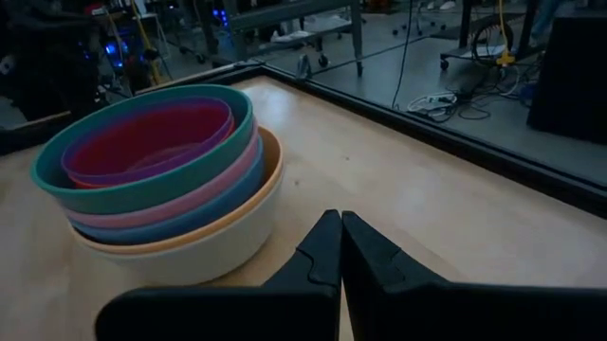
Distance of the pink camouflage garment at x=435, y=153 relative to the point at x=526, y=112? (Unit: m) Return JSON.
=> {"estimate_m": null}
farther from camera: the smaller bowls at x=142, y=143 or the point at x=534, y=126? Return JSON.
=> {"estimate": "point at x=534, y=126"}
